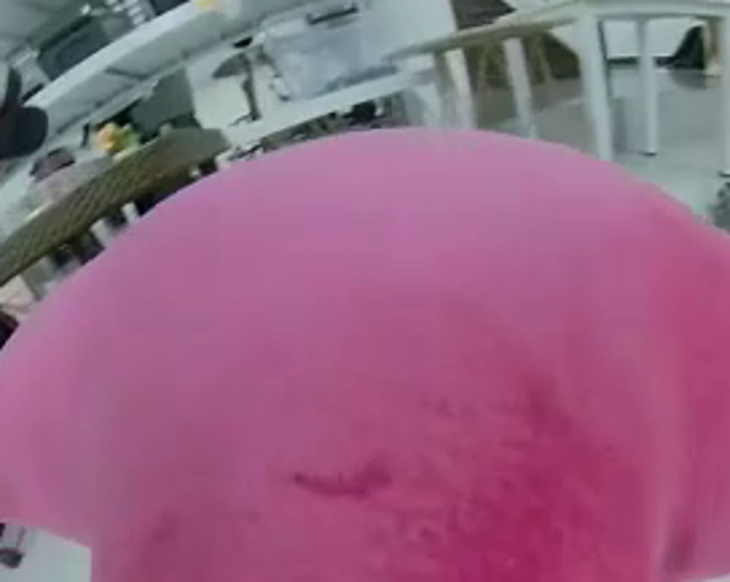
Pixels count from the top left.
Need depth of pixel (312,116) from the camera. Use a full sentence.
Pixel (312,116) is at a depth of 1.3 m.
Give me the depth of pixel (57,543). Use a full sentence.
From the viewpoint of this photo, pixel (57,543) is 0.8 m away.
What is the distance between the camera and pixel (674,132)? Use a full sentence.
Measured from the camera, pixel (674,132) is 2.3 m away.
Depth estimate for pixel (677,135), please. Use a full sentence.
The depth at pixel (677,135) is 2.3 m.
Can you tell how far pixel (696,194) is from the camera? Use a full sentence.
By my estimate, pixel (696,194) is 1.5 m from the camera.
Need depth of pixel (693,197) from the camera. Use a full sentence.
Along the camera's viewing axis, pixel (693,197) is 1.5 m out.
